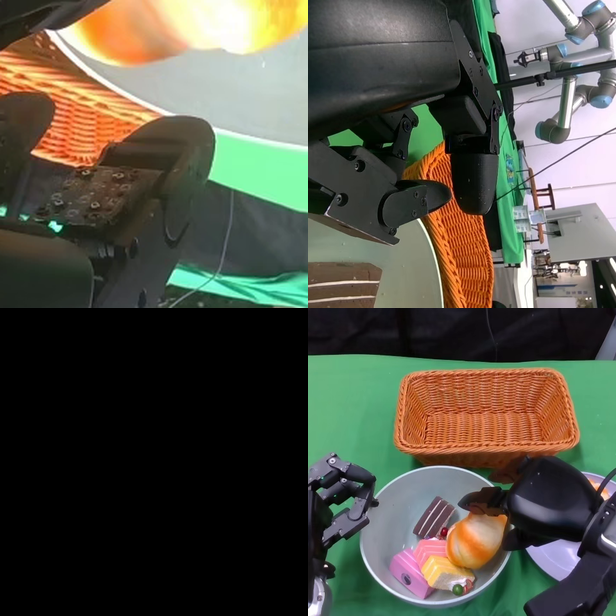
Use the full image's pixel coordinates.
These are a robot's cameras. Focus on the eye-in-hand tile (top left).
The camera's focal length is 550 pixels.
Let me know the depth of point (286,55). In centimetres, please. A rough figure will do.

Around 28 centimetres.

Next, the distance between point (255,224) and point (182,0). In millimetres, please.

Around 1036 millimetres.

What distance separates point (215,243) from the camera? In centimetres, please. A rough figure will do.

Around 110 centimetres.

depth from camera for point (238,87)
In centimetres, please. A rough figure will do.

Around 27 centimetres.

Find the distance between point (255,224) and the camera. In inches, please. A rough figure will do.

Around 45 inches.

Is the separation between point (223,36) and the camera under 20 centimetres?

Yes.

